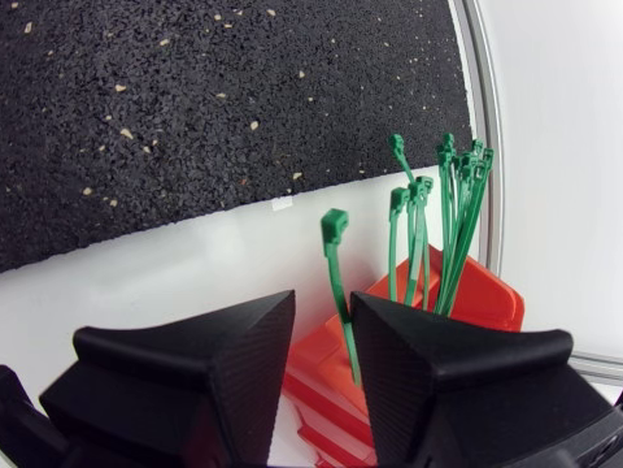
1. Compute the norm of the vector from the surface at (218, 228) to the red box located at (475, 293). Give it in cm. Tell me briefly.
Somewhere around 17.9cm.
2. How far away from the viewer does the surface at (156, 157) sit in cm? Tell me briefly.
Maybe 11.2cm.
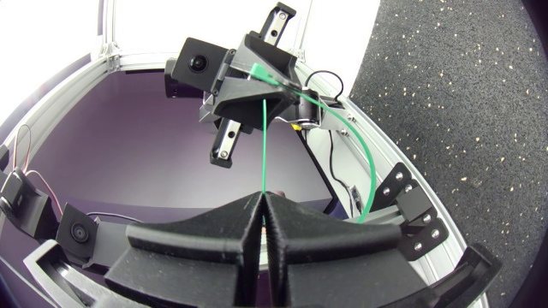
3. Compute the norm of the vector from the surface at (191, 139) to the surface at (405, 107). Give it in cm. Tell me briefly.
Somewhere around 180.6cm.
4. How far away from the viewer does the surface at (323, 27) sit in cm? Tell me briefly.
Maybe 54.2cm.
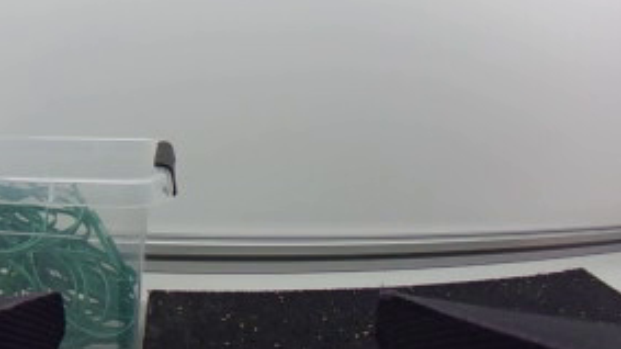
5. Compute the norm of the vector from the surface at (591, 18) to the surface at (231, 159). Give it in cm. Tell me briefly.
Somewhere around 65.5cm.
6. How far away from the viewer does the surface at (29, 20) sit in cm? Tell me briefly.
Maybe 52.1cm.
